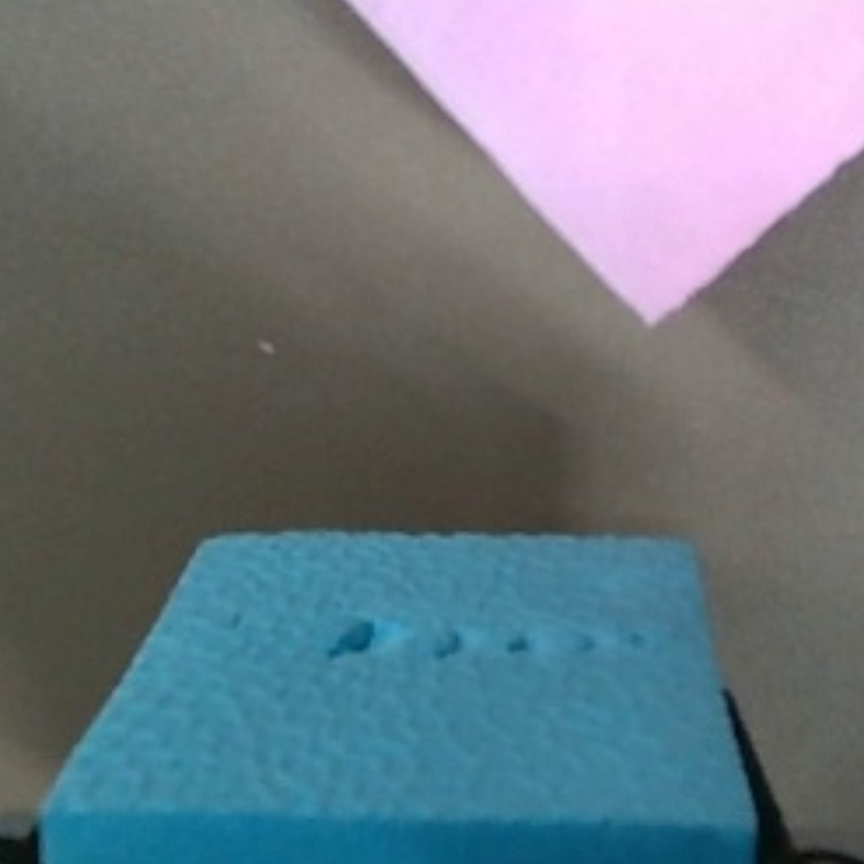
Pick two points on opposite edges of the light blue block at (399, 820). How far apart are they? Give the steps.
True size ≈ 5.8 cm
Endpoints: (43, 820), (750, 820)
Size in the image = 750 − 43 = 707 px
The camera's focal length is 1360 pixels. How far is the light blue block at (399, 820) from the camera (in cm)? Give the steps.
Depth = focal length × true size / size in the image = 1360 × 5.8 / 707 = 11.2 cm
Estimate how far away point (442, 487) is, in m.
0.186
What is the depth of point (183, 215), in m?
0.180
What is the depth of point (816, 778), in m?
0.193
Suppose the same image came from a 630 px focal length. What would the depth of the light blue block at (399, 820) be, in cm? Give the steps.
Depth = focal length × true size / size in the image = 630 × 5.8 / 707 = 5.2 cm
